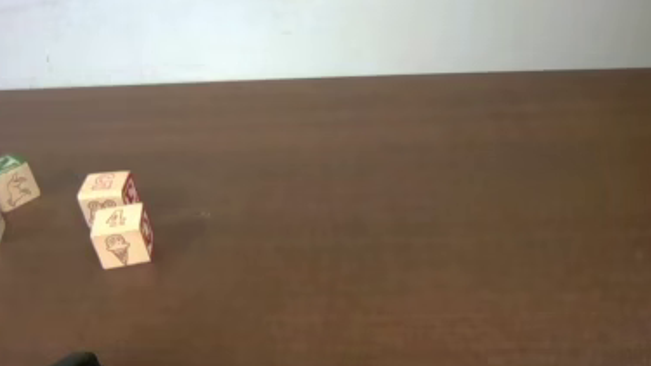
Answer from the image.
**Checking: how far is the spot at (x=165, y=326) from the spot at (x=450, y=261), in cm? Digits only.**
18.0

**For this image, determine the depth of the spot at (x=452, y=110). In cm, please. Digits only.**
54.4

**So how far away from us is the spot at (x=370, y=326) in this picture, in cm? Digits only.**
32.4

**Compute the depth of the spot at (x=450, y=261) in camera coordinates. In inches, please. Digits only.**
14.4

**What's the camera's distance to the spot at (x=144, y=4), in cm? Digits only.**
59.6

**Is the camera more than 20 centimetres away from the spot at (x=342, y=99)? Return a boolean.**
true

